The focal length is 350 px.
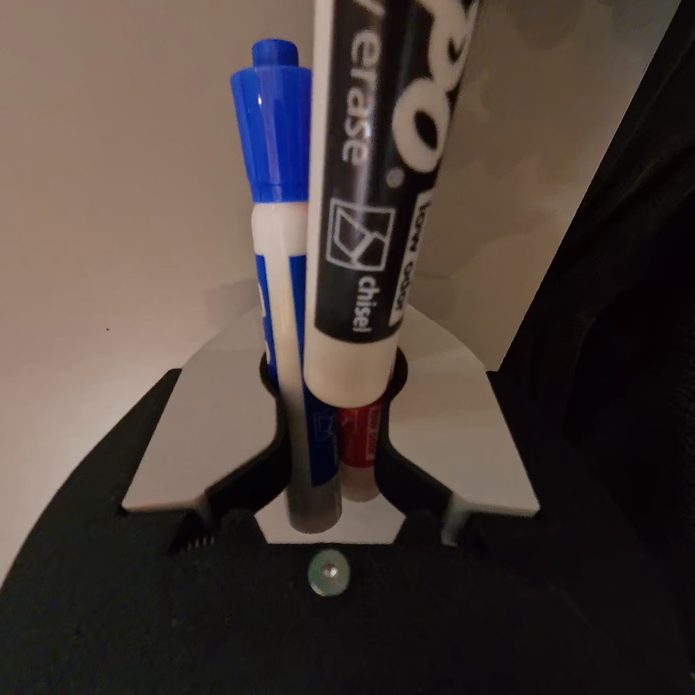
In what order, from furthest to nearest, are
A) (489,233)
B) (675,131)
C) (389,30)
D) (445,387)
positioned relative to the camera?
(675,131) > (489,233) > (445,387) > (389,30)

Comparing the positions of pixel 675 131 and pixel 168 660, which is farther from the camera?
pixel 675 131

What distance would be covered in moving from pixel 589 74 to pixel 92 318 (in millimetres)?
210

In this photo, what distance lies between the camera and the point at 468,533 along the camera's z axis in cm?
6.5

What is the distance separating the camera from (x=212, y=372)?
0.302ft

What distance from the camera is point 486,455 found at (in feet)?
0.241

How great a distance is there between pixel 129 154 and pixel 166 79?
2.8 cm

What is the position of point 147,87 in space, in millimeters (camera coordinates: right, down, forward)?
(-66, -86, 111)

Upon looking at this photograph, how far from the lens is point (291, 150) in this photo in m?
0.064

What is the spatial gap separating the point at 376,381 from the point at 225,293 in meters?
0.092

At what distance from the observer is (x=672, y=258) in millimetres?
202

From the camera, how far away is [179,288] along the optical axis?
0.448 feet

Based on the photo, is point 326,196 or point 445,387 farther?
point 445,387

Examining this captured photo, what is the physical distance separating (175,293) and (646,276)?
0.257m

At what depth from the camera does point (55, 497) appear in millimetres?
63

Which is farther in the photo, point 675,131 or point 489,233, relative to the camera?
point 675,131

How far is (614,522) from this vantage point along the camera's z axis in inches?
2.49

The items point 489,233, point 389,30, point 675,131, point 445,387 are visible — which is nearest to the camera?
point 389,30

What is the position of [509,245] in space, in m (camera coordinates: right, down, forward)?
(0.068, -0.043, 0.149)

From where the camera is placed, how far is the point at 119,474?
0.067m

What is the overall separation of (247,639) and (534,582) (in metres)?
0.041

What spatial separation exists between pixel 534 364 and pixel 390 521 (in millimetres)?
142

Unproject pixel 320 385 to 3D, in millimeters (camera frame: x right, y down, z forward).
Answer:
(-6, 8, 73)
